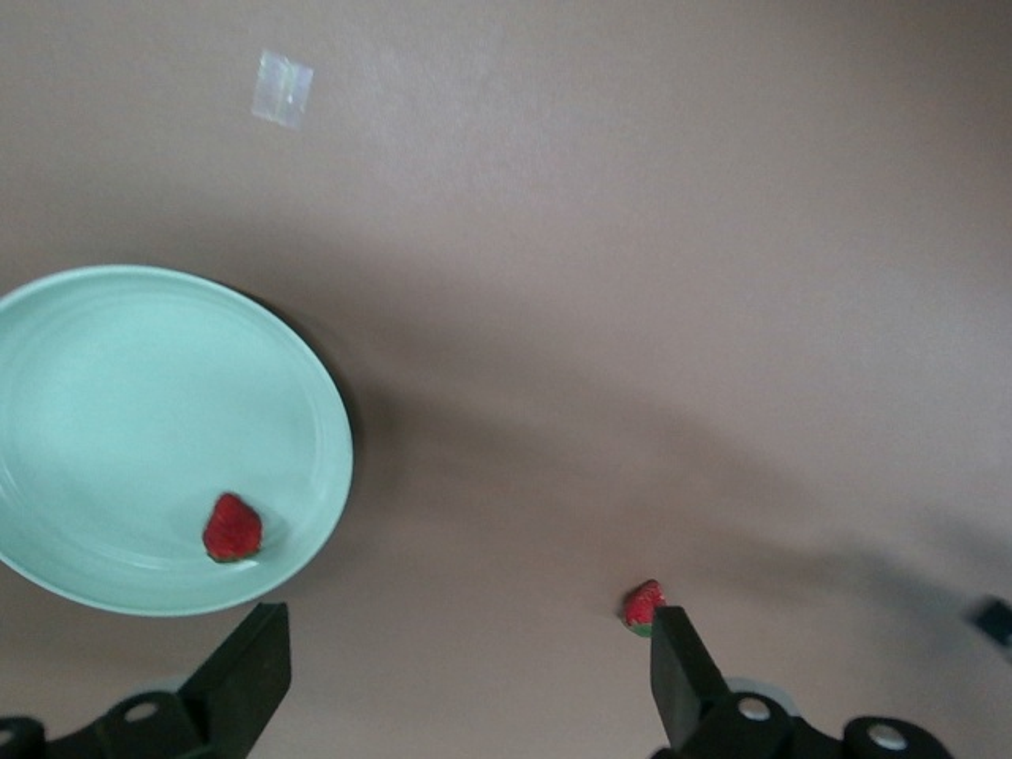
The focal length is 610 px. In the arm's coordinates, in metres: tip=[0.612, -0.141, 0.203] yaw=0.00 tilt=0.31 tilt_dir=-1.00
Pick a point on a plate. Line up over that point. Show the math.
Plate: pixel (160, 394)
Where the gripper would land: (430, 375)
Error right in the picture ~ -0.145 m
Error up in the picture ~ 0.002 m
Picture right, in the arm's axes = (cos(yaw), sin(yaw)) = (cos(0.00), sin(0.00)) = (1.000, 0.000)
Picture up, in the arm's axes = (-sin(yaw), cos(yaw)) = (0.000, 1.000)
Move = error right * picture right + error up * picture up = -0.145 * (1.000, 0.000) + 0.002 * (0.000, 1.000) = (-0.145, 0.002) m
New position = tip + move = (0.612, -0.141) + (-0.145, 0.002) = (0.467, -0.139) m
Length of the move = sqrt((-0.145)**2 + 0.002**2) = 0.145 m
Lined up before the move (within 0.02 m)? 0.145 >= 0.02, so no
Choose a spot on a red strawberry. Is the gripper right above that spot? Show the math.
Red strawberry: pixel (233, 530)
Where the gripper would land: (430, 375)
Error right in the picture ~ -0.115 m
Error up in the picture ~ -0.072 m
Picture right, in the arm's axes = (cos(yaw), sin(yaw)) = (cos(0.00), sin(0.00)) = (1.000, 0.000)
Picture up, in the arm's axes = (-sin(yaw), cos(yaw)) = (0.000, 1.000)
Move = error right * picture right + error up * picture up = -0.115 * (1.000, 0.000) + (-0.072) * (0.000, 1.000) = (-0.115, -0.072) m
New position = tip + move = (0.612, -0.141) + (-0.115, -0.072) = (0.497, -0.213) m
Length of the move = sqrt((-0.115)**2 + (-0.072)**2) = 0.136 m
Lined up (within 0.02 m)? 0.136 >= 0.02, so no
